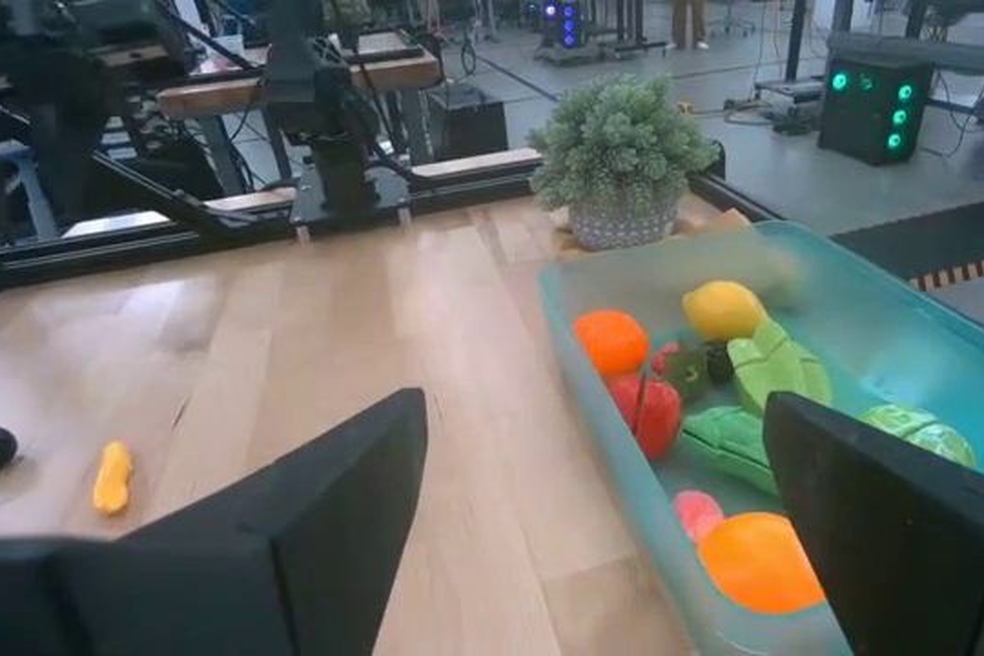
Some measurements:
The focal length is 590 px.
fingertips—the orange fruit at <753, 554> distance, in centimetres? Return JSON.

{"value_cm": 14.0}

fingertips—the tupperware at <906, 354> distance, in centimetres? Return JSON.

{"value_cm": 30.6}

